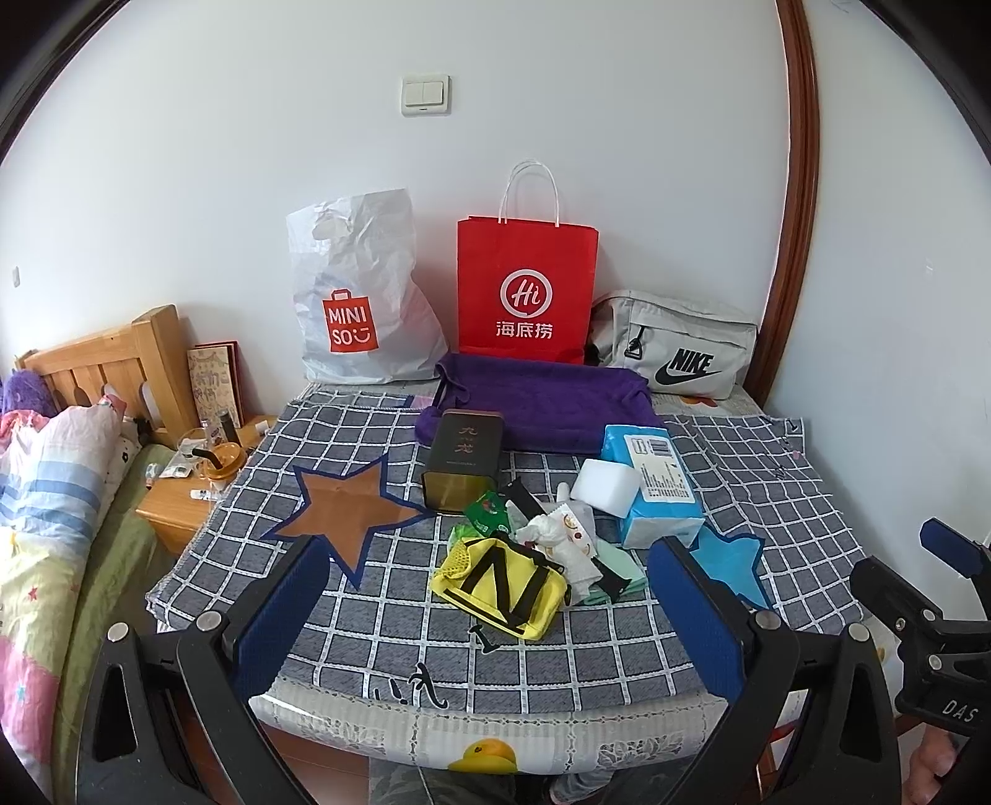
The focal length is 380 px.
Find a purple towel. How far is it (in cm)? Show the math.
Position in the image: (552, 406)
Edge pixels: (435, 398), (654, 413)
Apparent size = sqrt((654 - 435)^2 + (413 - 398)^2) = 220 px
True size: about 34.3 cm
Distance = focal length * true size / apparent size = 380 * 34.3 / 220 = 59.2 cm
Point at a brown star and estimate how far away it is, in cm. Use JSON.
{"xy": [345, 509], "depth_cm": 40.7}
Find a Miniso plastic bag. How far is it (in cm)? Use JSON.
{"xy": [370, 325], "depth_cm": 54.2}
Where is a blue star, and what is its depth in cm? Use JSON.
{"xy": [731, 560], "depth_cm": 35.5}
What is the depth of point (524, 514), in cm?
37.4
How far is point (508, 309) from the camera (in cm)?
61.6
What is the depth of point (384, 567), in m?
0.349
